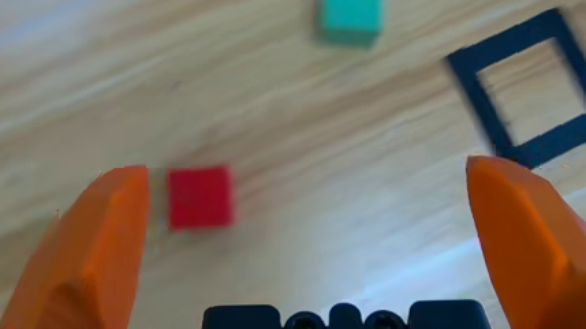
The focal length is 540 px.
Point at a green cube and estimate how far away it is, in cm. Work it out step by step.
Pixel: (351, 12)
Opposite edges: (322, 6), (384, 12)
Size in pixels = sqrt((384 - 322)**2 + (12 - 6)**2) = 62 px
Real size ~ 4.3 cm
Distance from the camera = focal length * real size / size in pixels = 540 * 4.3 / 62 = 37.5 cm
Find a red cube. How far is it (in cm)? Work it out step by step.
Pixel: (200, 193)
Opposite edges: (168, 200), (232, 196)
Size in pixels = sqrt((232 - 168)**2 + (200 - 196)**2) = 64 px
Real size ~ 4.4 cm
Distance from the camera = focal length * real size / size in pixels = 540 * 4.4 / 64 = 37.1 cm
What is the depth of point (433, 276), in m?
0.381
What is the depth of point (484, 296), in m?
0.378
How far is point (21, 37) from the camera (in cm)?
40.7
